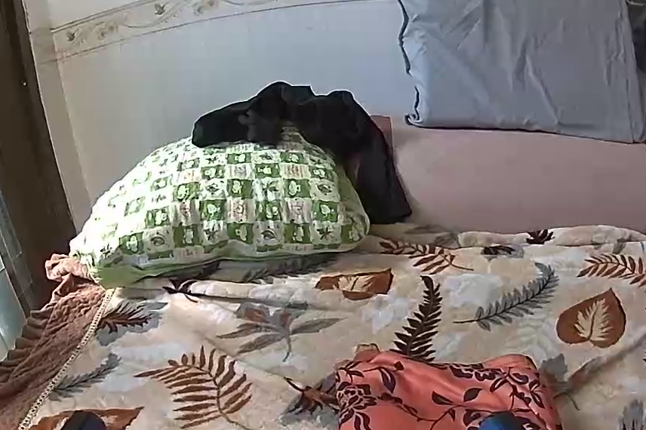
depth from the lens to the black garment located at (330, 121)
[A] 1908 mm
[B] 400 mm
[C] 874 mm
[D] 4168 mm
C
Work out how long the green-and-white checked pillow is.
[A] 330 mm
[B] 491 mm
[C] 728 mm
B
